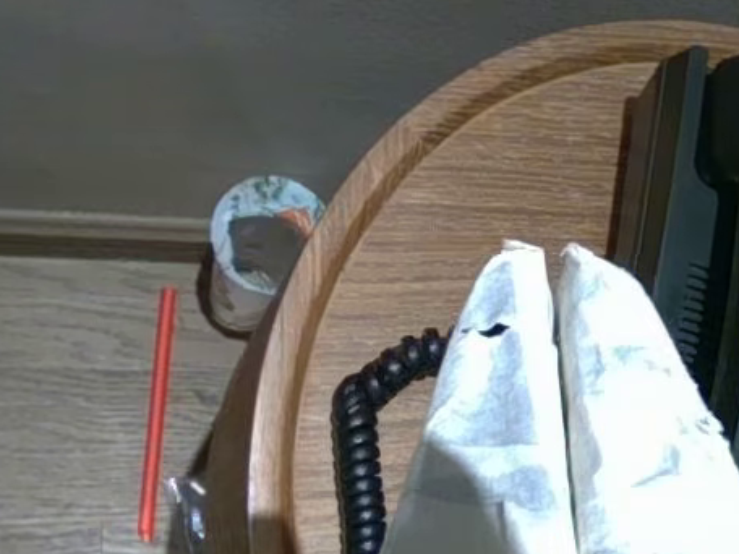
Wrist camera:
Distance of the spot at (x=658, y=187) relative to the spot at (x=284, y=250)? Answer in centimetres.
52.2
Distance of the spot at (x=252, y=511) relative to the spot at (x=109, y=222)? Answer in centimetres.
62.9
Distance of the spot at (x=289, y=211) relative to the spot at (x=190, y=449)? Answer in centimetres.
26.0
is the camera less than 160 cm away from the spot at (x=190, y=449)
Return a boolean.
true
